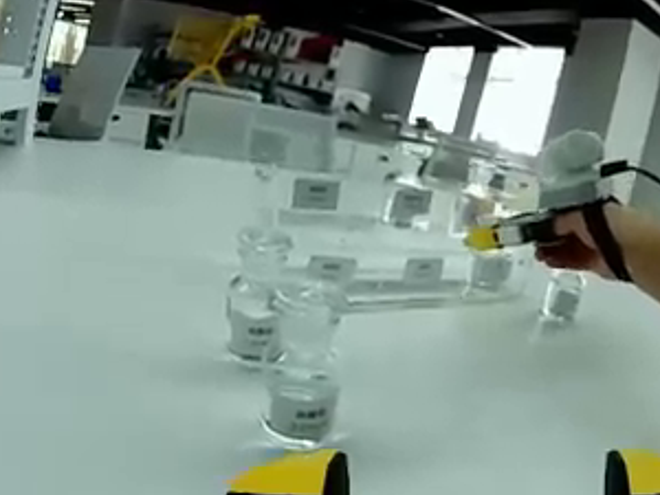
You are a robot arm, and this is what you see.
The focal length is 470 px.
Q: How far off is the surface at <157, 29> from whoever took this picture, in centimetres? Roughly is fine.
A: Roughly 520 centimetres.
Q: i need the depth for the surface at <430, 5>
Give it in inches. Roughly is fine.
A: The depth is 190 inches.
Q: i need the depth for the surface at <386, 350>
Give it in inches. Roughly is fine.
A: The depth is 15 inches.
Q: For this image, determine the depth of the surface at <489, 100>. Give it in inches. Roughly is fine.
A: It's roughly 192 inches from the lens.
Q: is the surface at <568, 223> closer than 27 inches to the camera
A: yes
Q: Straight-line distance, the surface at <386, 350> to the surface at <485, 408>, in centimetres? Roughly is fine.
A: Around 10 centimetres.
